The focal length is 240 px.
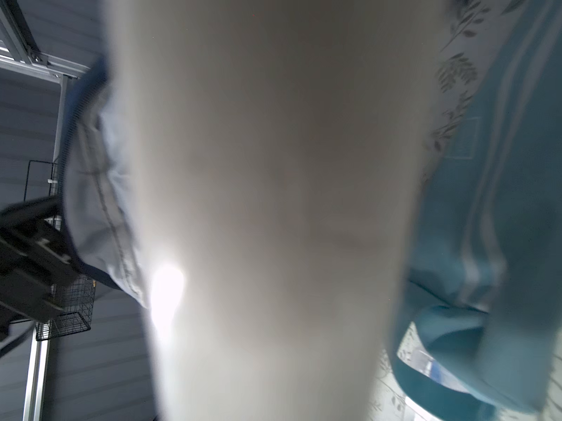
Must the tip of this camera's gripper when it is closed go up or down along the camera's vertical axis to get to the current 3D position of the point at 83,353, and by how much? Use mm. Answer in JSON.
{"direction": "down", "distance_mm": 308}

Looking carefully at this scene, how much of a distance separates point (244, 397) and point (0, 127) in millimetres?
804

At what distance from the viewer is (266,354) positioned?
79 mm

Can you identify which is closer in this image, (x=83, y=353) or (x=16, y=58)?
(x=16, y=58)

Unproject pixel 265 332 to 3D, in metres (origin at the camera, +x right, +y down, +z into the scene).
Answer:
(-0.007, 0.047, 0.099)

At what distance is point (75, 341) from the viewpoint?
0.589 m

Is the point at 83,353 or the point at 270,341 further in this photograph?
the point at 83,353

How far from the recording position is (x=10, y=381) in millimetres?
523

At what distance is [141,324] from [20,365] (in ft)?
0.850

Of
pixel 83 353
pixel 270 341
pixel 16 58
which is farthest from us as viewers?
pixel 83 353

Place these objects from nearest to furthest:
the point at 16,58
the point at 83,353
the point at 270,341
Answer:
1. the point at 270,341
2. the point at 16,58
3. the point at 83,353

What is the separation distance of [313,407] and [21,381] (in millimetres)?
818

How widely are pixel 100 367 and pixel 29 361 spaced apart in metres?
0.155

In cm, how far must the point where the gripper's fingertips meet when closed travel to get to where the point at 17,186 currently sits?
77.0

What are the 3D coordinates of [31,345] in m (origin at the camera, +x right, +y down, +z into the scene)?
(-0.609, 0.309, 0.540)

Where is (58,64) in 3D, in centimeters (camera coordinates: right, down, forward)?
(-56.3, -34.6, 54.9)

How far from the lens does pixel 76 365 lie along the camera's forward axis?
59.1cm

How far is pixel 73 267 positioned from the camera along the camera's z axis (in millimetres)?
182

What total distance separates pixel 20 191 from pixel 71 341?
1.233ft

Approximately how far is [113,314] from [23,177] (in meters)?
0.400

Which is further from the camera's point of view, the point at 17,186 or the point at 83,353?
the point at 83,353

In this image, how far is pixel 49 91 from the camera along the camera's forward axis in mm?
560

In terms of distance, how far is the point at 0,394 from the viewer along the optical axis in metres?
0.513

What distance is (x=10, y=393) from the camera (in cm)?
52.2

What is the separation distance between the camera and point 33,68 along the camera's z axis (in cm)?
52.7

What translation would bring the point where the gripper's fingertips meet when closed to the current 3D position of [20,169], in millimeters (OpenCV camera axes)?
(-628, -140, 433)
